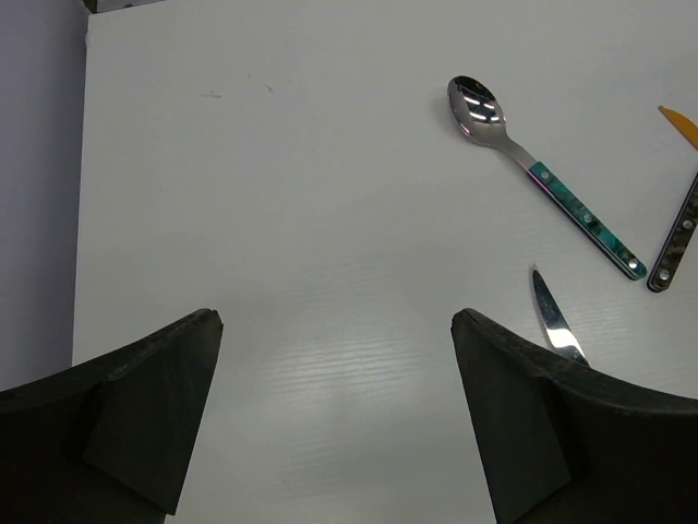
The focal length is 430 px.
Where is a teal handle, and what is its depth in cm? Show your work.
Pixel: (563, 197)
Edges: (532, 167), (641, 276)
Apparent span = sqrt((641 - 532)**2 + (276 - 167)**2) = 154 px
Actual span ~ 11.4 cm
Distance = focal length * actual span / apparent span = 430 * 11.4 / 154 = 31.8 cm
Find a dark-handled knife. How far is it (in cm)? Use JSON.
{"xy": [662, 275], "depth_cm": 30.6}
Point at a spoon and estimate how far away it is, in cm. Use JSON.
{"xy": [478, 114], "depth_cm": 34.3}
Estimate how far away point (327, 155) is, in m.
0.367
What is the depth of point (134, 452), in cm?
9.3
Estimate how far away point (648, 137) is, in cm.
34.5
